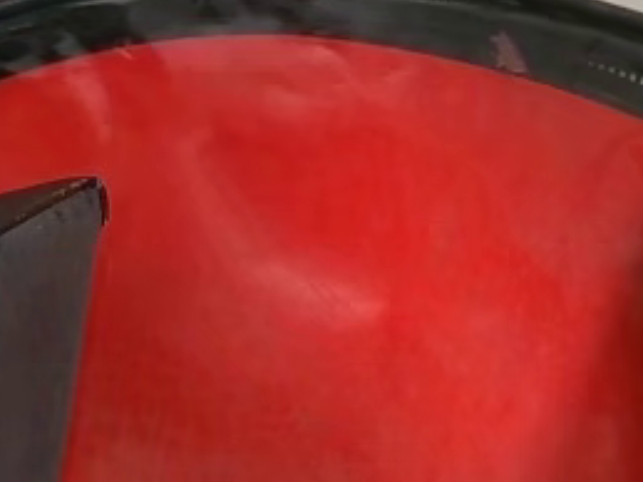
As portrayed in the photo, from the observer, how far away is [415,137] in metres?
0.125

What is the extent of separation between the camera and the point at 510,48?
131 mm

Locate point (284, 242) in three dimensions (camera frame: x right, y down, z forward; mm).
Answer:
(-4, 0, 118)

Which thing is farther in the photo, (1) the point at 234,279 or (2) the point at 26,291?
(1) the point at 234,279

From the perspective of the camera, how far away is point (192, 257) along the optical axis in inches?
4.59

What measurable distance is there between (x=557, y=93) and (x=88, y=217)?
6.2cm

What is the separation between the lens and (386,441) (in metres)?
0.104

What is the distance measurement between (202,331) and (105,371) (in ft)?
0.036

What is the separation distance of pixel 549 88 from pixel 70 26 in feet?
0.215

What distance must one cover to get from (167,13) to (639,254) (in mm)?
70

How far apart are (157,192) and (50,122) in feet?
0.060

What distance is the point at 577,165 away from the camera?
0.403 feet

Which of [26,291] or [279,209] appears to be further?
[279,209]

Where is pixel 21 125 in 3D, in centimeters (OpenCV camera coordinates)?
(-3.9, -1.5, 12.7)

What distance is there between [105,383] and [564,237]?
2.17 inches

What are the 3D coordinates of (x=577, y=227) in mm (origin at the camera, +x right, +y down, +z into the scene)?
(31, -2, 118)

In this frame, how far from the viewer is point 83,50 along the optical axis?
0.434 ft

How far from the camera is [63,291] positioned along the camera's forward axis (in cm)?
9.6

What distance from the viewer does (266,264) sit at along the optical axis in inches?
4.57

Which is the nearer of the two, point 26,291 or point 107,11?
point 26,291

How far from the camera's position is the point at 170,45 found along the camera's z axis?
0.133m
